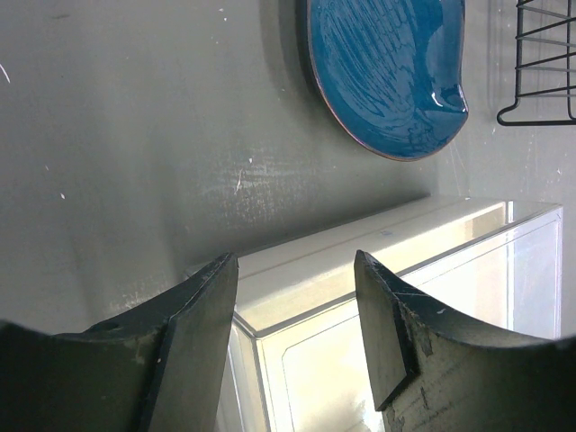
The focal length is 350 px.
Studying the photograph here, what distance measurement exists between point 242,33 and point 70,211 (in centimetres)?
14.0

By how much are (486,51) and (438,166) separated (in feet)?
0.422

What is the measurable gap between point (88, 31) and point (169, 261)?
0.126 meters

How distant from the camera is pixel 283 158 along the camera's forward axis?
9.31 inches

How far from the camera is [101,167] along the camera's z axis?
181 mm

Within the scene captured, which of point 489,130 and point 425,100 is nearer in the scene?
point 425,100

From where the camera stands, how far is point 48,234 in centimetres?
17.3

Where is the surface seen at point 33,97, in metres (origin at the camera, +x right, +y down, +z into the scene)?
(-0.122, -0.056, 0.164)

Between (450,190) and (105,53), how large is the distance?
29.8 cm

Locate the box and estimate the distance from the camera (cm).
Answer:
(423, 225), 25.5 cm

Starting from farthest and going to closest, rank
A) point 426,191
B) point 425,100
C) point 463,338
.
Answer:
1. point 426,191
2. point 425,100
3. point 463,338

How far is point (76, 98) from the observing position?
172mm

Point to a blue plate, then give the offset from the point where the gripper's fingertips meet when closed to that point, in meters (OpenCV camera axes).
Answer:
(387, 72), offset (0.070, -0.127, 0.111)

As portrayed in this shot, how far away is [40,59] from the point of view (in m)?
0.163

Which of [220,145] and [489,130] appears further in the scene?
[489,130]

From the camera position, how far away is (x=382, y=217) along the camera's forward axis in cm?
27.7

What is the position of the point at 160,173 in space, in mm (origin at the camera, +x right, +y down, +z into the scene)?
(-74, -24, 197)

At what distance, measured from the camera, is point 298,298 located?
191mm

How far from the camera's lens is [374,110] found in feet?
0.843
